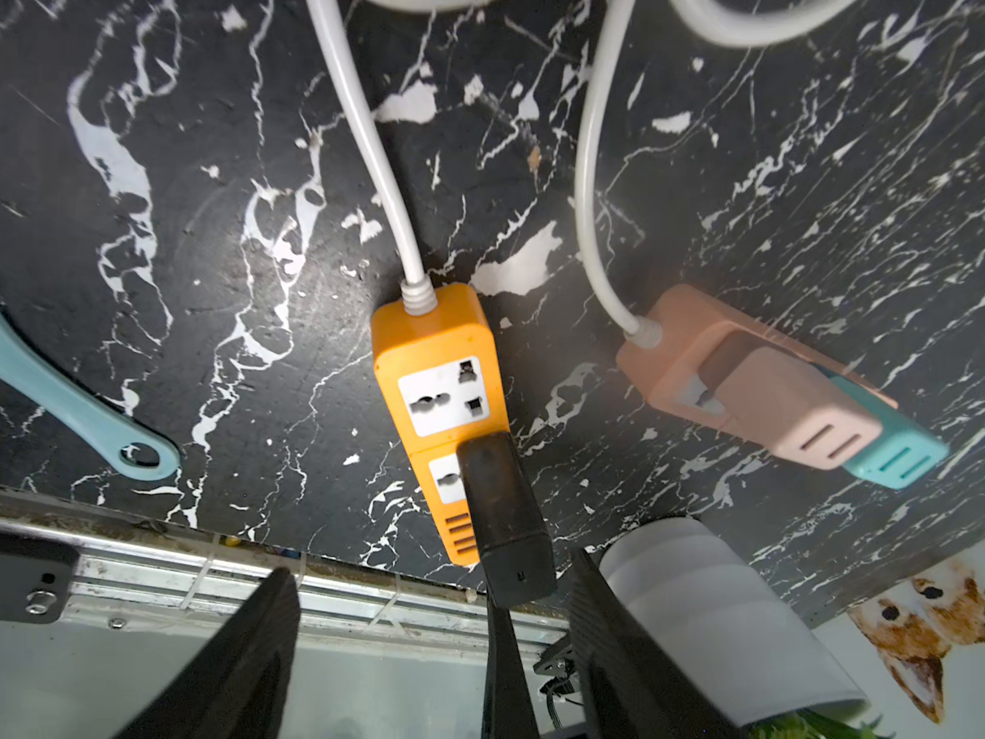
answer left or right: which way must the teal plug move to be horizontally centred in the image?
Answer: left
In the camera's frame, what displacement brings the teal plug @ [904, 452] to where the orange socket strip @ [436, 367] is? Give left/right, up/down and forward/back. Measure in millimetres. Positive means left and up and forward.
Answer: +186, +32, -3
